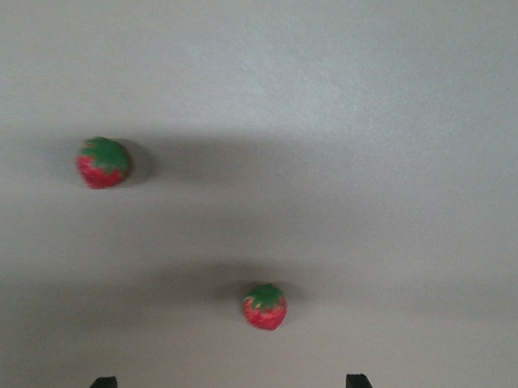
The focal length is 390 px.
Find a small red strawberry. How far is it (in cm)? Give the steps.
Position in the image: (263, 304)
Edges: (265, 284), (265, 328)
Apparent span = 328 - 284 = 44 px
Actual span ~ 3.3 cm
Distance from the camera = focal length * actual span / apparent span = 390 * 3.3 / 44 = 29.2 cm
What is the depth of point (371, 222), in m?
0.285
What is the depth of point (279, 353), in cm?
31.6
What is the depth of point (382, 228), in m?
0.286
